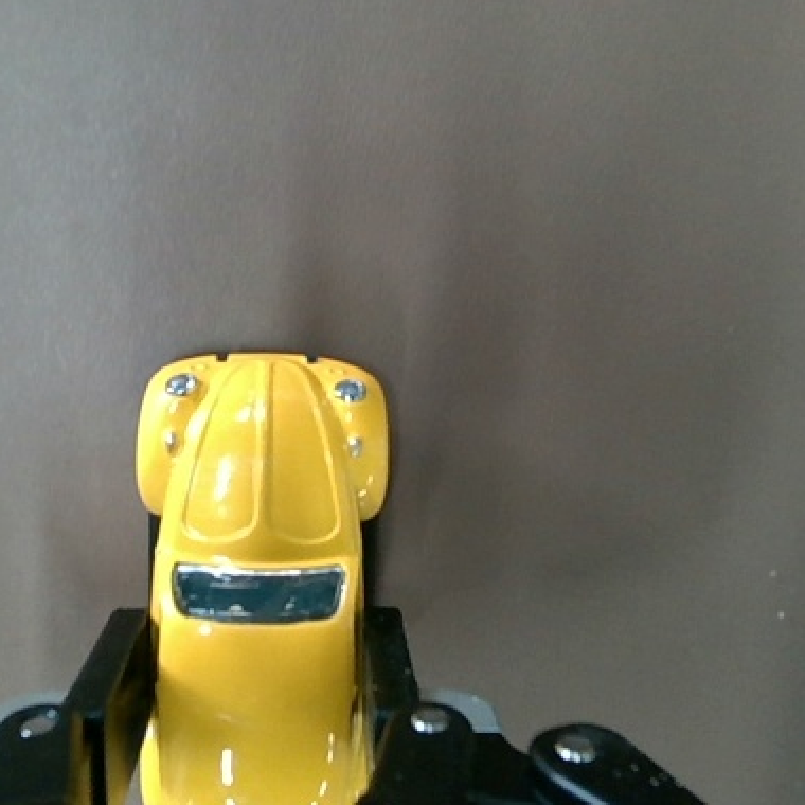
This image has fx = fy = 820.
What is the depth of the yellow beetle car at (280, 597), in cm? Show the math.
Real size ≈ 3.5 cm
Opposite edges: (151, 597), (361, 597)
Size in the image = 361 - 151 = 210 px
Depth = focal length * real size / size in the image = 820 * 3.5 / 210 = 13.7 cm
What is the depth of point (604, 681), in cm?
17.8
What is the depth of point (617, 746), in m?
0.108
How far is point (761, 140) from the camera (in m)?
0.164
